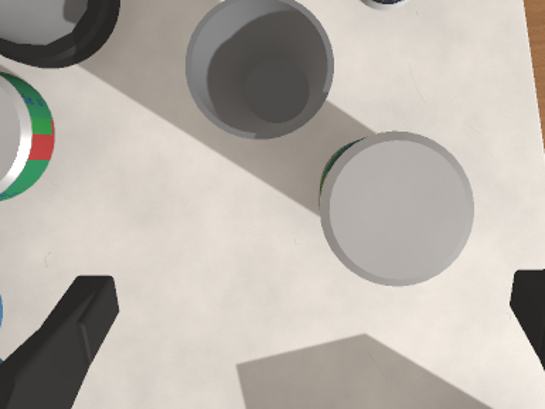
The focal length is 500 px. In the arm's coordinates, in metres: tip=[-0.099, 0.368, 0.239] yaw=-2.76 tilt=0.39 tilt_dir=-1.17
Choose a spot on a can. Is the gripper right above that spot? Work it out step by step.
Can: pixel (395, 208)
Where the gripper would land: (318, 207)
Offset right in the image ≈ 0.033 m
Offset up in the image ≈ 0.012 m
Image right, in the arm's axes = (cos(yaw), sin(yaw)) = (cos(-2.76), sin(-2.76)) = (-0.928, -0.372)
Image up, in the arm's axes = (-sin(yaw), cos(yaw)) = (0.372, -0.928)
Move = offset right × image right + offset up × image up = 0.033 × (-0.928, -0.372) + 0.012 × (0.372, -0.928) = (-0.026, -0.023) m
Target = tip + move = (-0.099, 0.368) + (-0.026, -0.023) = (-0.125, 0.345) m
Length of the move = √((-0.026)² + (-0.023)²) = 0.035 m
Lined up (within 0.02 m)? 0.035 ≥ 0.02, so no
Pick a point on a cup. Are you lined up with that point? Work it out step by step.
Cup: pixel (259, 65)
Where the gripper would land: (318, 207)
Offset right in the image ≈ -0.037 m
Offset up in the image ≈ 0.093 m
Image right, in the arm's axes = (cos(yaw), sin(yaw)) = (cos(-2.76), sin(-2.76)) = (-0.928, -0.372)
Image up, in the arm's axes = (-sin(yaw), cos(yaw)) = (0.372, -0.928)
Move = offset right × image right + offset up × image up = -0.037 × (-0.928, -0.372) + 0.093 × (0.372, -0.928) = (0.069, -0.073) m
Target = tip + move = (-0.099, 0.368) + (0.069, -0.073) = (-0.030, 0.295) m
Length of the move = √(0.069² + (-0.073)²) = 0.100 m
Lined up (within 0.02 m)? 0.100 ≥ 0.02, so no
